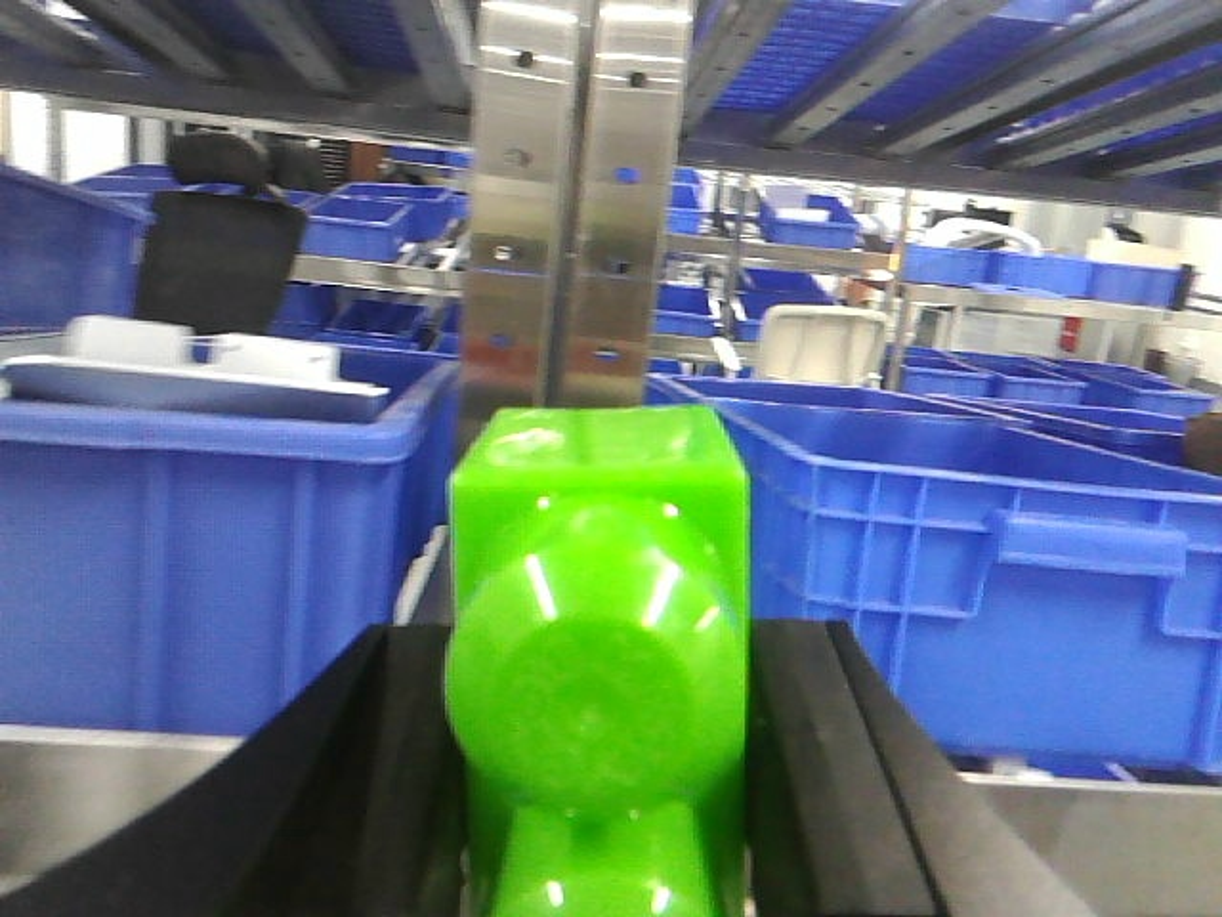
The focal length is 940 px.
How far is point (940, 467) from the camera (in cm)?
91.1
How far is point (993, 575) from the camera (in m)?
0.507
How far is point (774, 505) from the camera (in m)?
0.556
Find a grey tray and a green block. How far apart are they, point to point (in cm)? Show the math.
Grey tray: at (212, 388), depth: about 46.3 cm
Green block: at (596, 575), depth: about 8.7 cm
Gap across the image: about 18.7 cm
Depth gap = 46.3 - 8.7 = 37.6 cm
Distance = sqrt(gap across the image^2 + depth gap^2) = sqrt(18.7^2 + 37.6^2) = 42.0 cm
